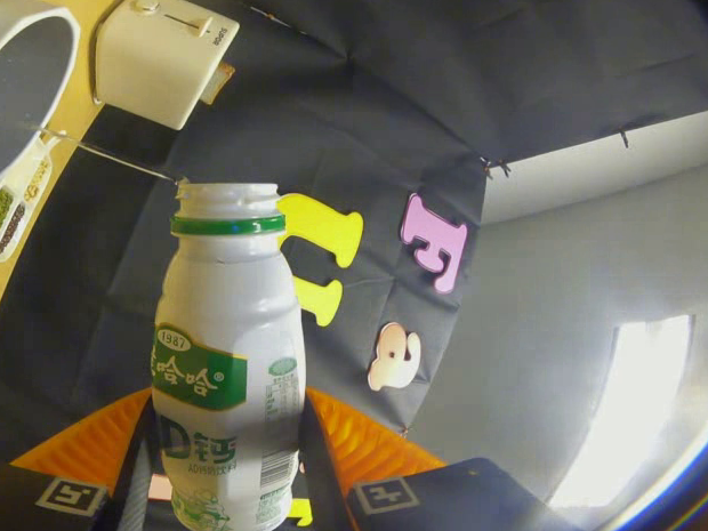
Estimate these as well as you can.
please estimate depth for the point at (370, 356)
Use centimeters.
Approximately 103.0 centimeters.
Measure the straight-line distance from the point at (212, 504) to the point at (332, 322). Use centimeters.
Approximately 84.4 centimeters.
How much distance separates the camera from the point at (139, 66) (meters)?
Approximately 0.347 meters.
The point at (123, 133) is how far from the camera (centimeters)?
Approximately 64.1 centimeters.
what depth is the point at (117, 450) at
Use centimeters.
Approximately 8.2 centimeters.
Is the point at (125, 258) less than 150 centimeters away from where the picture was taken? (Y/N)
Y.
